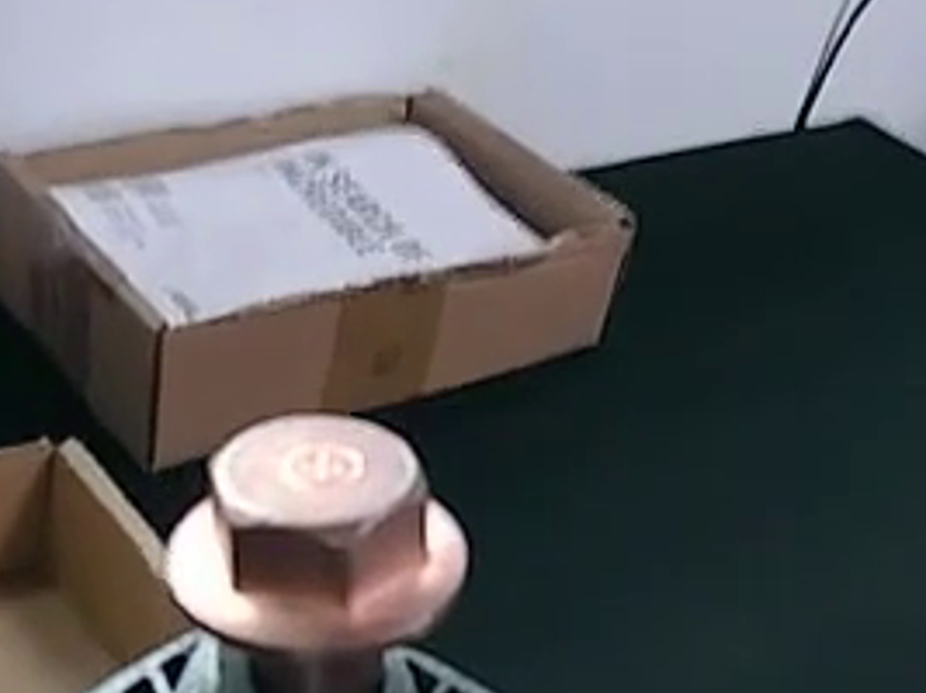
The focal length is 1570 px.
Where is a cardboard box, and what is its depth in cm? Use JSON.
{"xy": [171, 389], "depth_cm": 41.5}
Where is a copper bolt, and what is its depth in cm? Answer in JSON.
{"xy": [317, 559], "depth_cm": 10.0}
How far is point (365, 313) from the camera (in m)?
0.45
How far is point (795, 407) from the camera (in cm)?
53.9
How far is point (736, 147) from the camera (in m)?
0.70
